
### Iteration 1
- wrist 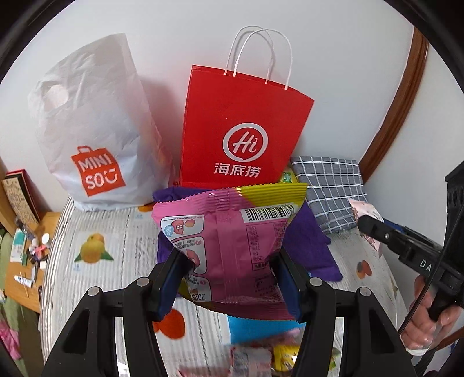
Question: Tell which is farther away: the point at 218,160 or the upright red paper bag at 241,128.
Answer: The point at 218,160

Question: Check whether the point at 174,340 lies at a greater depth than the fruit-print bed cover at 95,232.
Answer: No

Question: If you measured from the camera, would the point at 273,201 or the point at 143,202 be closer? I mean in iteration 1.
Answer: The point at 273,201

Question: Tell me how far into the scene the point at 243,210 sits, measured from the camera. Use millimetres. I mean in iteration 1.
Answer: 104 millimetres


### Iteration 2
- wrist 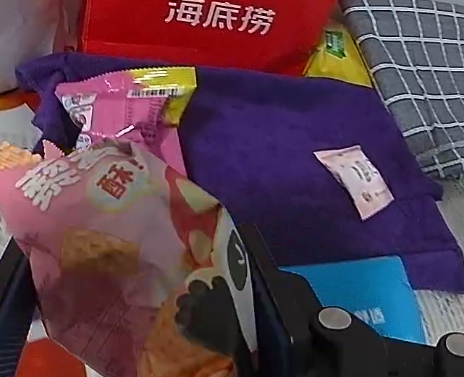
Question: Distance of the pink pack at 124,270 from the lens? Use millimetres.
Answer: 88 millimetres

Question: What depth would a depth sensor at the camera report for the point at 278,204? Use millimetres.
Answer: 366 millimetres


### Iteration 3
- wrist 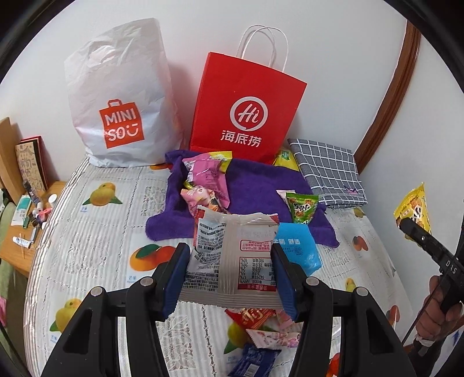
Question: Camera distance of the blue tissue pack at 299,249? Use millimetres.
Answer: 248 millimetres

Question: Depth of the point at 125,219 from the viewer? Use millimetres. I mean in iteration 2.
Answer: 91 millimetres

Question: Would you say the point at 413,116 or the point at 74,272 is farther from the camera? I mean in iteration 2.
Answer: The point at 413,116


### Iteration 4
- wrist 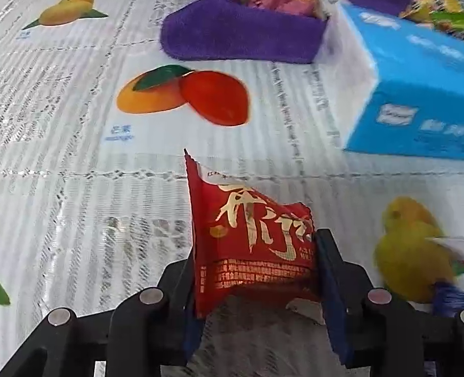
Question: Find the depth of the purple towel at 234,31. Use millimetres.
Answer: 196 millimetres

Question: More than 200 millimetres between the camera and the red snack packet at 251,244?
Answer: No

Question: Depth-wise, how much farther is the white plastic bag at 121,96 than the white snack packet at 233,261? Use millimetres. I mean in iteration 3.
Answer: 140 millimetres


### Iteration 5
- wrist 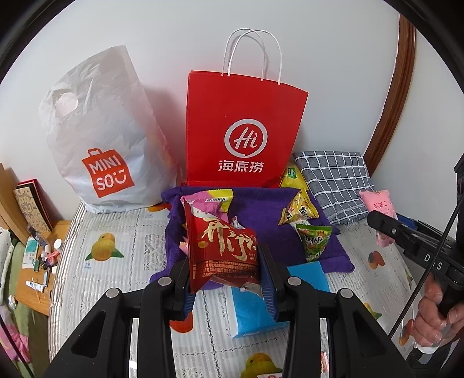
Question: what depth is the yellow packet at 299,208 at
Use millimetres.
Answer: 347 millimetres


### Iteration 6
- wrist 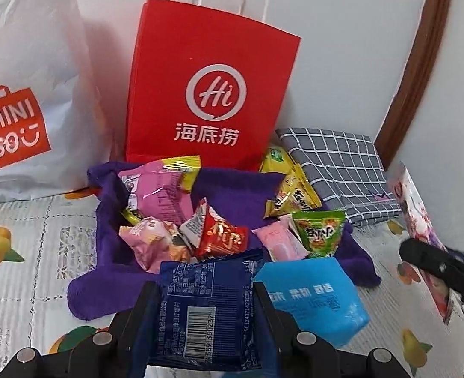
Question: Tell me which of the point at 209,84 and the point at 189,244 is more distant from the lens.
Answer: The point at 209,84

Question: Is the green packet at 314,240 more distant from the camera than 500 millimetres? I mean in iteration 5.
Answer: No

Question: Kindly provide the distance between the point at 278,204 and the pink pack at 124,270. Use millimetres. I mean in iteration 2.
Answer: 284 millimetres

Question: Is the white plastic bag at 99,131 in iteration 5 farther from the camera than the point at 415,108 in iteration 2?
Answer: No

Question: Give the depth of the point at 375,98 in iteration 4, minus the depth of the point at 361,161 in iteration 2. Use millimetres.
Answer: -260 millimetres

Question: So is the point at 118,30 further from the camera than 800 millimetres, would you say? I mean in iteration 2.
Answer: No

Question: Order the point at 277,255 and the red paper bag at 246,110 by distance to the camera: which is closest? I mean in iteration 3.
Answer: The point at 277,255

